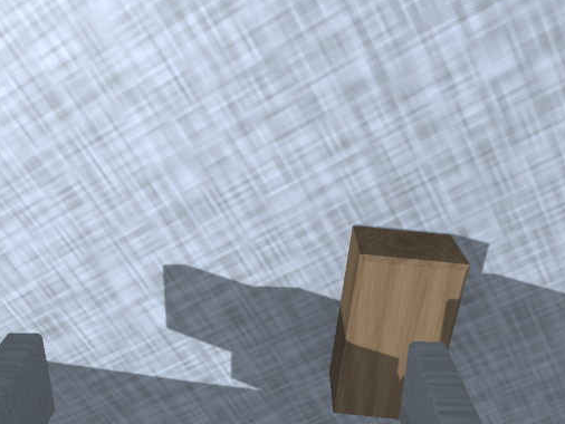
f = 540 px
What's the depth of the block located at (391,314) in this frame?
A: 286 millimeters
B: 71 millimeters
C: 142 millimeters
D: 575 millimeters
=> C
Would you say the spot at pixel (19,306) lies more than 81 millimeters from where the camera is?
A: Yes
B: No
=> A
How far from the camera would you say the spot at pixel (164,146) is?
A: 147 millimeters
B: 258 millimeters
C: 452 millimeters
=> A
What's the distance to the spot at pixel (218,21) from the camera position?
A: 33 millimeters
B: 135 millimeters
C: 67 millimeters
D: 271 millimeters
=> B
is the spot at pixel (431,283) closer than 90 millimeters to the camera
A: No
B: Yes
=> A
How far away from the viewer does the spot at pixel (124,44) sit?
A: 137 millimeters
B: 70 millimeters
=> A
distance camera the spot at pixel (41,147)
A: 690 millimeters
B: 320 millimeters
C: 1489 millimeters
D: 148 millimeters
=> D
